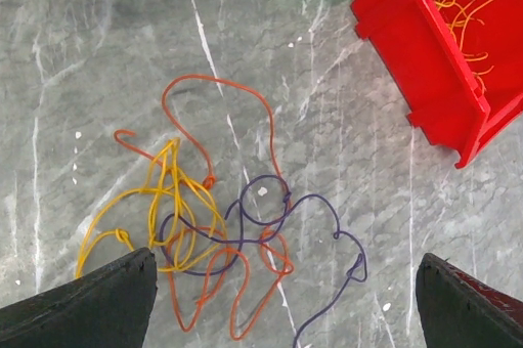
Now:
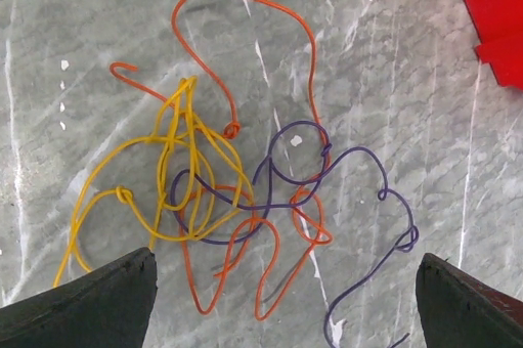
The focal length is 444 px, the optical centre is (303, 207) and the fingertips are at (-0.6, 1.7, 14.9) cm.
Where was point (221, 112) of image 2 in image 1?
[200, 170]
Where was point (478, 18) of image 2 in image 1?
[406, 93]
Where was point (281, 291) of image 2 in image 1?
[254, 317]
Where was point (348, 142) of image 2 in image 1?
[306, 192]
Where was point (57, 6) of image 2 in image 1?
[75, 92]
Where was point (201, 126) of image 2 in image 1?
[184, 178]
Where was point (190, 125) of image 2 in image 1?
[175, 178]
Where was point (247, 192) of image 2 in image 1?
[221, 231]
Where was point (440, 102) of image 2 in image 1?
[382, 159]
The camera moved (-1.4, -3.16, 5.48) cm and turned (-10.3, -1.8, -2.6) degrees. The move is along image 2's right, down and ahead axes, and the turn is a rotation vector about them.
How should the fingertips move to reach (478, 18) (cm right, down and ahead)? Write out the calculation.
In image 1: (406, 93)
Lens distortion: small
Without the rotation = (406, 93) rotated by (10.3, 1.8, 2.6) degrees = (435, 7)
Parallax in x = 435 - 478 = -43 px
Pixels from centre = 435 - 303 = 132 px
Depth = (focal length * move right - pixels from centre * move ahead) / parallax = (444 * (-1.4) - 132 * 5.48) / (-43) = (-621.6 - 723.36) / (-43) = -1344.96 / (-43) = 31.3 cm
Right of the camera ≈ 12.4 cm
Down from the camera ≈ -13.4 cm
From the fingertips = (right, down, depth) - fingertips = (12.4, -13.4, 31.3) - (-0.6, 1.7, 14.9) = (13.0, -15.1, 16.4) cm
Would the fingertips close on that exact spot? no
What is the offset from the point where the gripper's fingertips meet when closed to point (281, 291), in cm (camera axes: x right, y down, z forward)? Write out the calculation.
In image 1: (254, 317)
Lens distortion: small
Without the rotation = (254, 317) rotated by (10.3, 1.8, 2.6) degrees = (266, 233)
Parallax in y = 233 - 291 = -58 px
Pixels from centre = 233 - 207 = 26 px
Depth = (focal length * move down - pixels from centre * move ahead) / parallax = (444 * (-3.16) - 26 * 5.48) / (-58) = (-1403.04 - 142.48) / (-58) = -1545.52 / (-58) = 26.6 cm
Right of the camera = (x - centre x) * depth / focal length = (281 - 303) * 26.6 / 444 = -1.3 cm
Down from the camera = (y - centre y) * depth / focal length = (291 - 207) * 26.6 / 444 = 5.0 cm
From the fingertips = (right, down, depth) - fingertips = (-1.3, 5.0, 26.6) - (-0.6, 1.7, 14.9) = (-0.7, 3.3, 11.7) cm
Would the fingertips close on that exact spot? no
